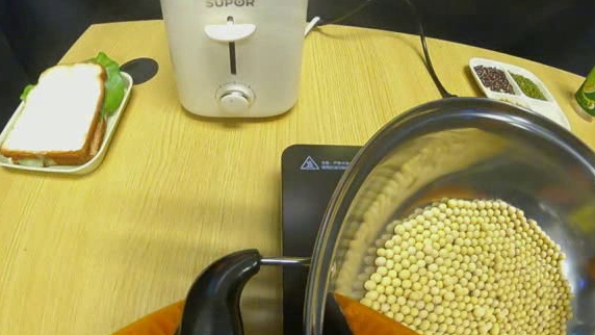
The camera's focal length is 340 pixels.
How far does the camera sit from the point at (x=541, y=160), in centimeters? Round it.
20 cm.
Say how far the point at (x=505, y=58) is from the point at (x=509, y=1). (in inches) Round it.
6 in.
